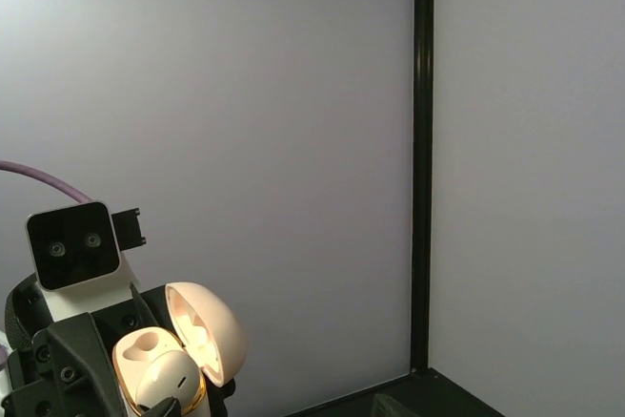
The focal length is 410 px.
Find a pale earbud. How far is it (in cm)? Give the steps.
Pixel: (171, 379)
Opposite edges: (140, 381), (200, 378)
Apparent span = sqrt((200 - 140)**2 + (381 - 378)**2) = 60 px
Physical span ~ 1.8 cm
Distance from the camera = focal length * physical span / apparent span = 410 * 1.8 / 60 = 12.3 cm
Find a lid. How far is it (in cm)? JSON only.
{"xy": [207, 326], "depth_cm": 13.0}
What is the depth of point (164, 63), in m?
0.68
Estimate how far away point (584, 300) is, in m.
0.62
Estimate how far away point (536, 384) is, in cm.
70.2
